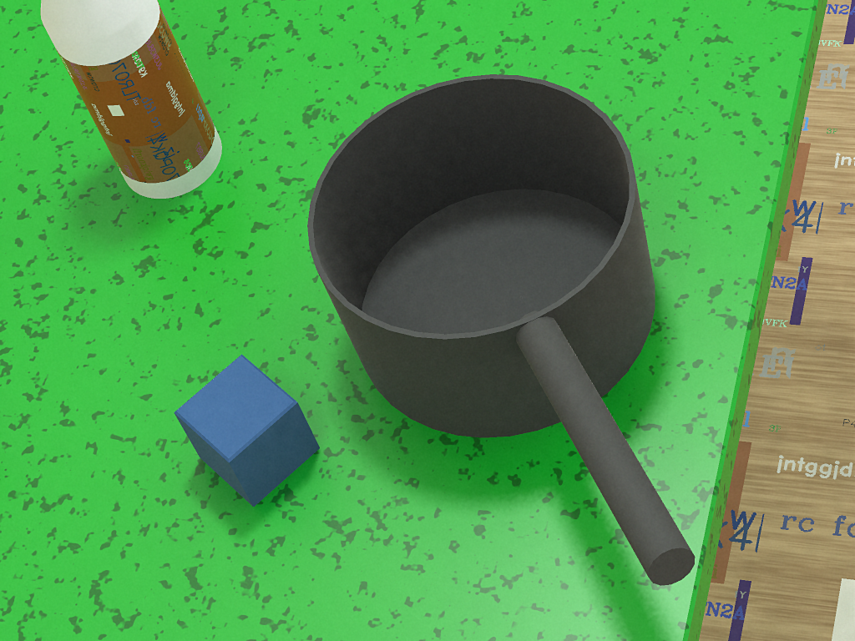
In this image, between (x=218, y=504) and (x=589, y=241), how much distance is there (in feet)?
0.810

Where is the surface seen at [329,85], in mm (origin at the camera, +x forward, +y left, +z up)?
(1286, 59, 141)

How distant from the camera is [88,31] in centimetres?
115.0

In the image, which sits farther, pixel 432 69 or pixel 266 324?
pixel 432 69

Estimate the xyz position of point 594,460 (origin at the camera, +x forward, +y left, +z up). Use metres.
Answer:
(0.963, -0.075, -0.063)

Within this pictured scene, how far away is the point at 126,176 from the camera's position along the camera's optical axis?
49.59 inches

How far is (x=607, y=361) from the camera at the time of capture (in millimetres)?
1097

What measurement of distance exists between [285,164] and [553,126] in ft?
0.618

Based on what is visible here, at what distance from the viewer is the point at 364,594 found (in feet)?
3.534

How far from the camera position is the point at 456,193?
3.939ft

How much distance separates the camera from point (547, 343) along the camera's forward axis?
1.021m

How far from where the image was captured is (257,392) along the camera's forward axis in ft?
3.626

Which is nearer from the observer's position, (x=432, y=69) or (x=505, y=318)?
(x=505, y=318)

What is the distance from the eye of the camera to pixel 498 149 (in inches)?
46.32

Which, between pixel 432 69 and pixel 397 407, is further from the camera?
pixel 432 69

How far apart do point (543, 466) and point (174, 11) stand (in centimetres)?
43.2

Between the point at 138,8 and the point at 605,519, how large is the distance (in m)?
0.374
